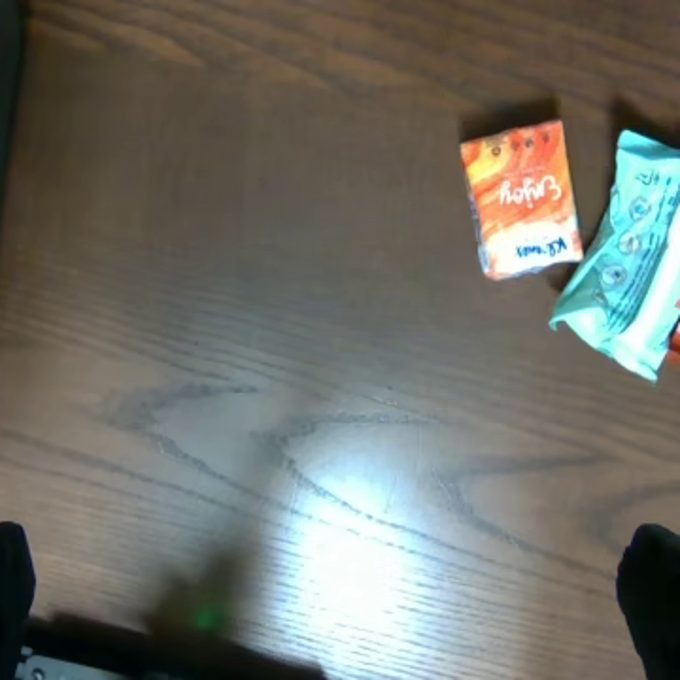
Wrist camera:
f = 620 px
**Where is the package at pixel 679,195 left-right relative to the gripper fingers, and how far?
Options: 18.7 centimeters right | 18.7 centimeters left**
18.7 centimeters right

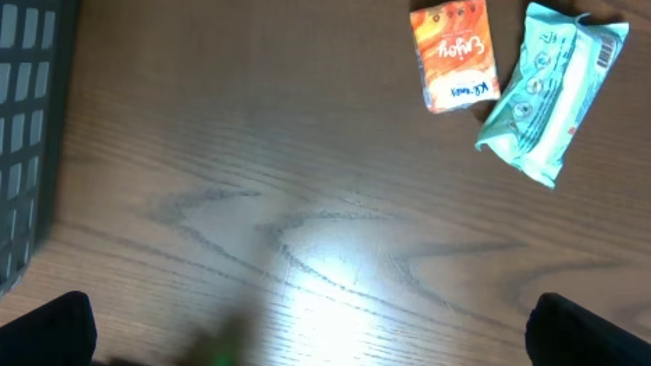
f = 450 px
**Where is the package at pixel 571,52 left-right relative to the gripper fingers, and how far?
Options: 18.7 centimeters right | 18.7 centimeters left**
18.7 centimeters right

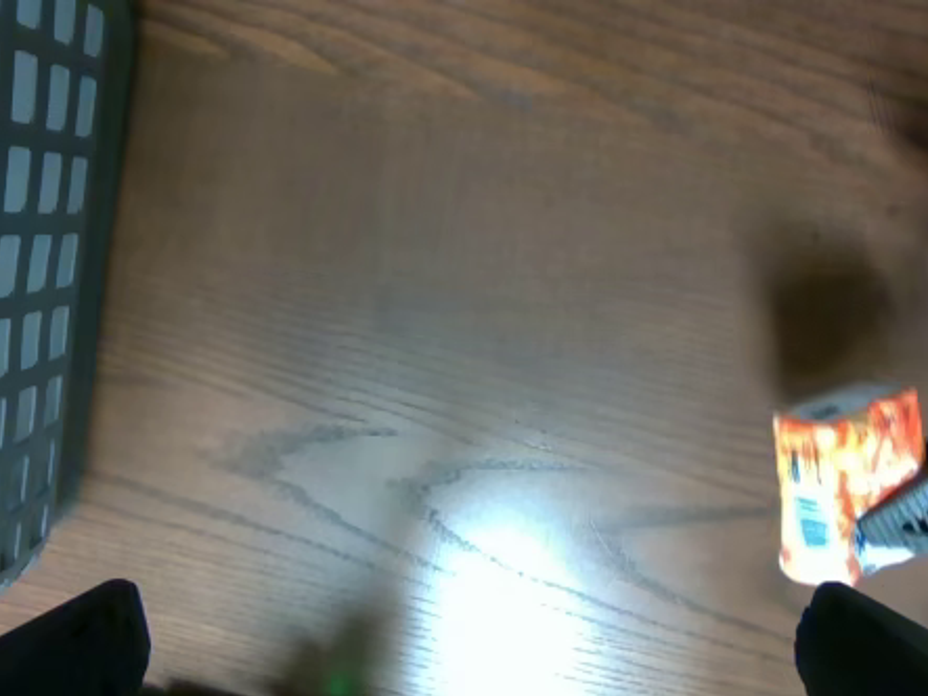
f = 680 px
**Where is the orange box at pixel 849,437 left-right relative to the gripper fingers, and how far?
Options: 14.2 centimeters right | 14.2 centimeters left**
14.2 centimeters right

